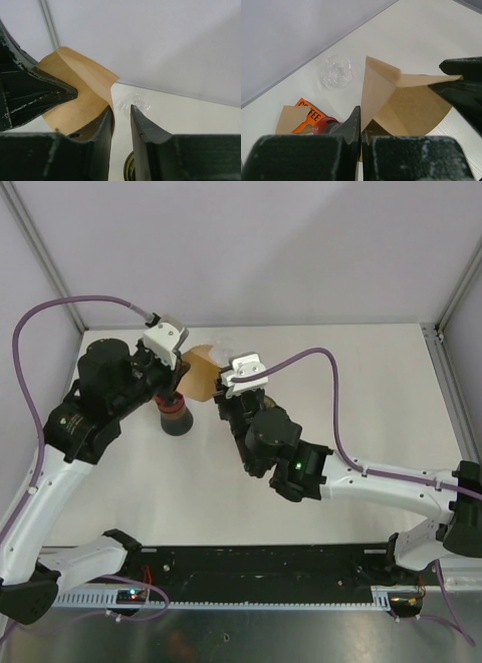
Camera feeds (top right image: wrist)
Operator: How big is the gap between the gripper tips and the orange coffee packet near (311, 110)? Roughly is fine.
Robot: About 39 cm
